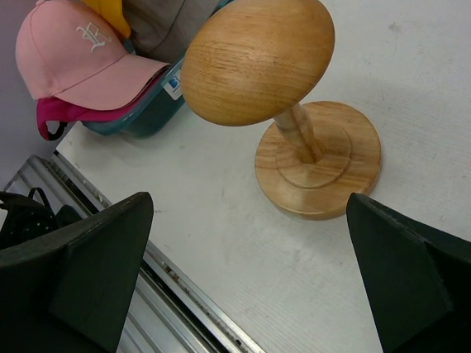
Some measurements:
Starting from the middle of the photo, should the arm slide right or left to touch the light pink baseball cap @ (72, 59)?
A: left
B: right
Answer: A
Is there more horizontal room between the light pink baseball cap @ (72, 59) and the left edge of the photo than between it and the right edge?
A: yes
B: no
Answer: B
